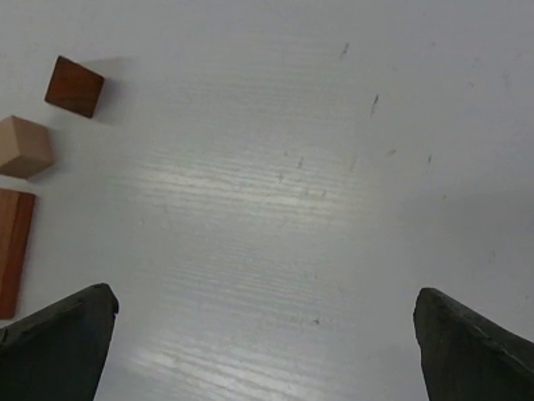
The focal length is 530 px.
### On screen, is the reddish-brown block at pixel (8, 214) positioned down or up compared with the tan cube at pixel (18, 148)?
Down

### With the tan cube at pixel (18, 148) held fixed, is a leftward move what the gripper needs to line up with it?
Yes

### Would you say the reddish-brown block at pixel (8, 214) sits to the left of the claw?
Yes

